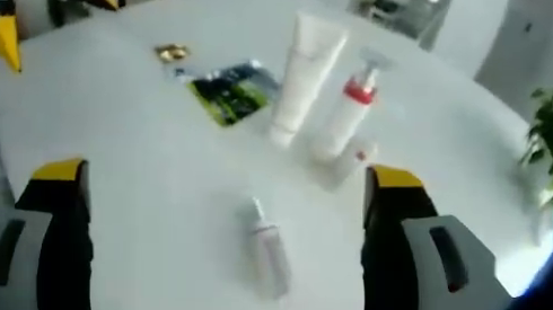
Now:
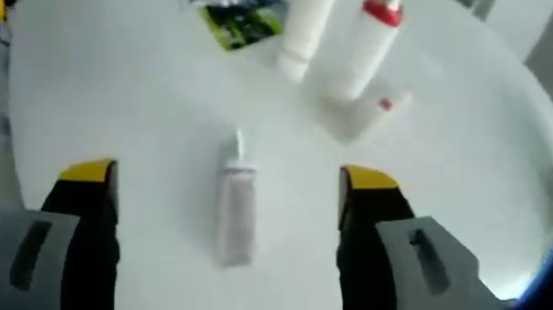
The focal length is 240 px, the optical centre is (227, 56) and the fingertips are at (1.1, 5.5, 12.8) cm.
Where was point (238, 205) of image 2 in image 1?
[272, 254]
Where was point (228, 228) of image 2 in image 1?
[269, 273]
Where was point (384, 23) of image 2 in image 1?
[361, 102]
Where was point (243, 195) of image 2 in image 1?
[274, 247]
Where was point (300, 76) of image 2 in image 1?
[288, 142]
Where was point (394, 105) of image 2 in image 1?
[367, 155]
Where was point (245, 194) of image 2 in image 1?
[275, 245]
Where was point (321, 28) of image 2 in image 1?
[307, 106]
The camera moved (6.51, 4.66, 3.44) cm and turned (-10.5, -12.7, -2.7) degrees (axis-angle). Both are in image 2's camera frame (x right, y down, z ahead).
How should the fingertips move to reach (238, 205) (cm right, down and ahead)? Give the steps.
Same point in image 1: (272, 254)
Lens distortion: too large to triangulate
Depth by eye ≈ 15.3 cm
Right of the camera ≈ 0.8 cm
Down from the camera ≈ 11.0 cm
From the fingertips = (right, down, depth) - fingertips = (0.8, 11.0, 15.3) - (1.1, 5.5, 12.8) = (-0.3, 5.5, 2.5) cm
If I closed now, would that point be between the fingertips? no
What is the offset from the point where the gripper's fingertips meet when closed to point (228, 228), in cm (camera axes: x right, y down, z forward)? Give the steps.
Same point in image 1: (269, 273)
Lens distortion: too large to triangulate
Depth by eye ≈ 14.7 cm
Right of the camera ≈ 0.1 cm
Down from the camera ≈ 12.9 cm
From the fingertips = (right, down, depth) - fingertips = (0.1, 12.9, 14.7) - (1.1, 5.5, 12.8) = (-1.0, 7.4, 1.9) cm
If I closed now, would that point be between the fingertips? no
